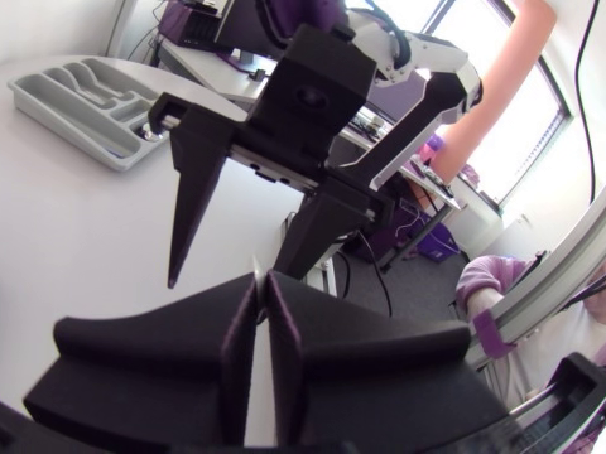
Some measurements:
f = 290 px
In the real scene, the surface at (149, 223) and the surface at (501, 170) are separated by 3.638 m, point to point.
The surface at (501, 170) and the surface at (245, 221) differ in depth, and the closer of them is the surface at (245, 221).
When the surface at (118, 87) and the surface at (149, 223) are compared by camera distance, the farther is the surface at (118, 87).
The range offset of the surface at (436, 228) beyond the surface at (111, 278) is 2.388 m.
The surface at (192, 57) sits 1.025 m from the camera.
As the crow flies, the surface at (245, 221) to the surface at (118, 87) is 0.484 m.
